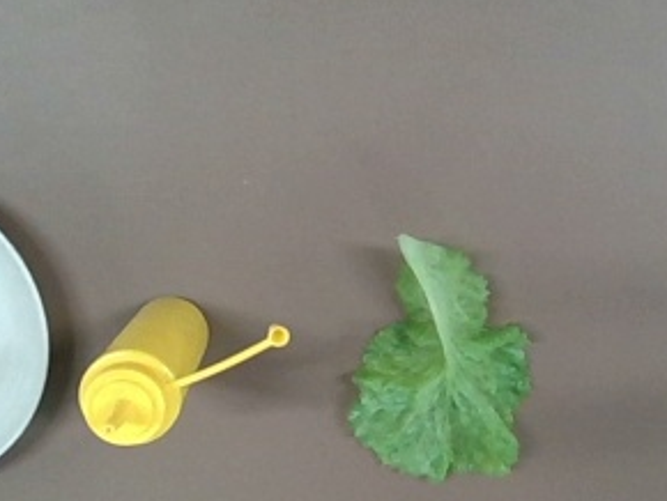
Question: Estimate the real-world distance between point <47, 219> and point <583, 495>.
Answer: 15.2 inches.

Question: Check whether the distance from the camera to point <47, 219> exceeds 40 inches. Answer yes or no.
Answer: No.

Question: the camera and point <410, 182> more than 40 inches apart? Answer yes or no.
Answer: No.

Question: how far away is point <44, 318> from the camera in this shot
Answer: 21.4 inches.

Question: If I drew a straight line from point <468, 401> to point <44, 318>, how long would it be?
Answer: 10.3 inches.

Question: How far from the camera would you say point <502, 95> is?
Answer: 21.2 inches.

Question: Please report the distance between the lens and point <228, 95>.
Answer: 21.3 inches.

